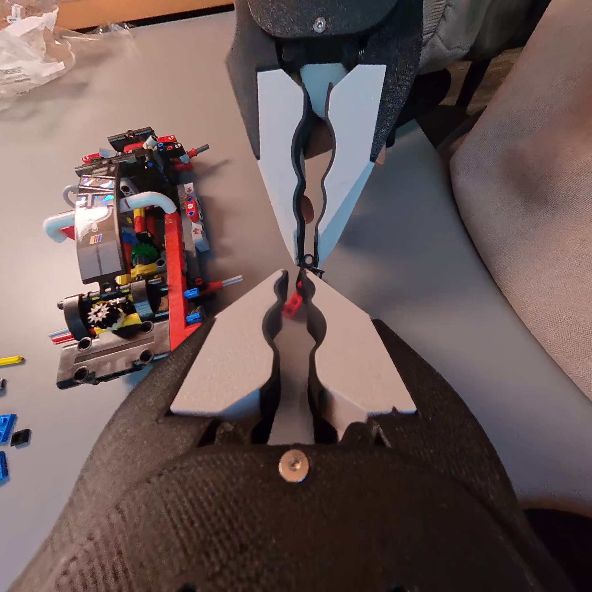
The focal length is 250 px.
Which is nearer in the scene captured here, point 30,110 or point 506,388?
point 506,388

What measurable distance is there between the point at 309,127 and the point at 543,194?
0.506 feet

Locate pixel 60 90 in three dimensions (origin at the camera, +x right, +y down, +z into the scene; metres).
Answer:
(-0.328, -0.287, 0.346)

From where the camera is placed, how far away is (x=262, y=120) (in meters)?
0.13

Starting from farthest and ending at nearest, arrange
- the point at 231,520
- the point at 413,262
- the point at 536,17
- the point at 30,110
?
the point at 30,110, the point at 536,17, the point at 413,262, the point at 231,520

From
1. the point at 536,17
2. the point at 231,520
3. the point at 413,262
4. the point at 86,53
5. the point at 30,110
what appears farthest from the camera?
the point at 86,53

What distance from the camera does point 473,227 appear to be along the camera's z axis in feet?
0.65

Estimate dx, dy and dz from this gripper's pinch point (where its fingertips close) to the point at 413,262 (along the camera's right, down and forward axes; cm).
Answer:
(9.2, -1.2, 4.1)

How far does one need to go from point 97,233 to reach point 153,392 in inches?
4.64

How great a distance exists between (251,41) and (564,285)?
221mm

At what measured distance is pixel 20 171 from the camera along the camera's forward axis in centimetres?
27.4

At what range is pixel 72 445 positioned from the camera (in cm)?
15.3

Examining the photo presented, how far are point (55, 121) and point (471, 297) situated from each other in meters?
0.50

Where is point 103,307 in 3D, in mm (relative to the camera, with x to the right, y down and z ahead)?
(-97, 6, 125)

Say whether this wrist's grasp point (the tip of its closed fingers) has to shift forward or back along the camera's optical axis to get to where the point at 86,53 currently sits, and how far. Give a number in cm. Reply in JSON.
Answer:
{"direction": "forward", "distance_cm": 23.8}

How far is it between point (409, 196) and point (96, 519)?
0.853 feet

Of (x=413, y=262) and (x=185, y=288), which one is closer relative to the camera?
(x=185, y=288)

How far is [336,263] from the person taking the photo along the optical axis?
0.20 meters

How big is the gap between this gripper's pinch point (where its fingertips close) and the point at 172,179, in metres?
0.17

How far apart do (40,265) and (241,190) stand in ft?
0.61

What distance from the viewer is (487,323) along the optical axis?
16.9cm

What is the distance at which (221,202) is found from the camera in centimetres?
23.5

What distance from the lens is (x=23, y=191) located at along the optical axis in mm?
259

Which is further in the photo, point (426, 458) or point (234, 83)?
point (234, 83)

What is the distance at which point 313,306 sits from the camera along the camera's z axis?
0.10m

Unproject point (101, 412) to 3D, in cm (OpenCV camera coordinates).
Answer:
(-12.5, 7.5, 16.1)

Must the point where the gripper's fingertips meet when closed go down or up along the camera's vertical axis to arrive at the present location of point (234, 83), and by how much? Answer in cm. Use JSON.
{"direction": "up", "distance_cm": 9.7}
